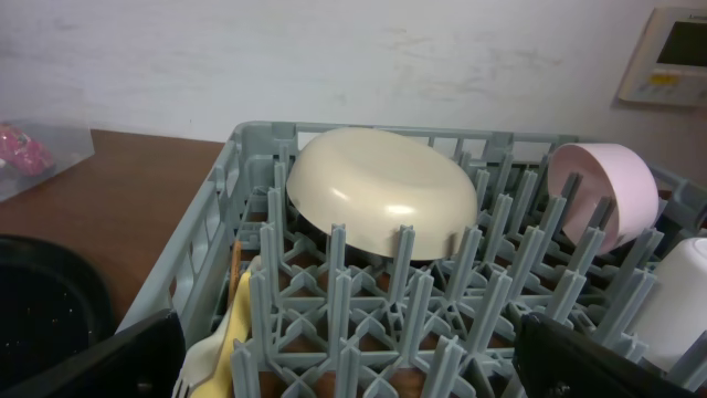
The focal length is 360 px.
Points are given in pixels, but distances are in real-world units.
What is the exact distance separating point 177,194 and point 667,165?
75.5 centimetres

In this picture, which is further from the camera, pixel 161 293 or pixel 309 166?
pixel 309 166

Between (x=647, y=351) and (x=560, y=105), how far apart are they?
0.395 m

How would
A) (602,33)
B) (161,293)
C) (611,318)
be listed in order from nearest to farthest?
(161,293) < (611,318) < (602,33)

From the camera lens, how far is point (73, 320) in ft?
0.919

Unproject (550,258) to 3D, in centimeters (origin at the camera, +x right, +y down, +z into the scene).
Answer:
(22.1, 6.7, 39.3)

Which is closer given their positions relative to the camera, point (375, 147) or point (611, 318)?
point (611, 318)

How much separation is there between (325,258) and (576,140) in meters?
0.351

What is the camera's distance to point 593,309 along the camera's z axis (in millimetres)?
318

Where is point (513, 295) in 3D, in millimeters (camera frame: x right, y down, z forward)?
(143, 86, 314)

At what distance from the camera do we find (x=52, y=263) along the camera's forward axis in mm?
328

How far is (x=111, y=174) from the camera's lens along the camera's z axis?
1.677 ft

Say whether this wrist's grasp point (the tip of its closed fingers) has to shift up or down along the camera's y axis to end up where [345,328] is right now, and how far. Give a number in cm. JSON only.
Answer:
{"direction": "down", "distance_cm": 6.0}

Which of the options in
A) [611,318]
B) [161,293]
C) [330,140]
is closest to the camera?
[161,293]

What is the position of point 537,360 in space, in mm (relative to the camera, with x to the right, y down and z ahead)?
(45, 39, 86)

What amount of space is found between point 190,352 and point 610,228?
367 mm

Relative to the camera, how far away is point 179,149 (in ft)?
1.982

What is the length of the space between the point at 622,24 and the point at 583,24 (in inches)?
1.98

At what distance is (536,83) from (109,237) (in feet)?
1.964

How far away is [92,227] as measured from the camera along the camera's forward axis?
0.396m

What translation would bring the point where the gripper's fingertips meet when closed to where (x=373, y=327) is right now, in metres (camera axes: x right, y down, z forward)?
(0.019, 0.070, 0.195)

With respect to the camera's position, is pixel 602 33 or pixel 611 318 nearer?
pixel 611 318

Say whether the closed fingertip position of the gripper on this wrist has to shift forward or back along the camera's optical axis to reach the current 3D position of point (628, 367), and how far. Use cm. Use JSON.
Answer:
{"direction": "back", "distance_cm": 3.1}

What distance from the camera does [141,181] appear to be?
1.635ft

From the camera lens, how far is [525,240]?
0.960ft

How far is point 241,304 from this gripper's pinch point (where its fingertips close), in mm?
181

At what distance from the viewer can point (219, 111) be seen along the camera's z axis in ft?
1.990
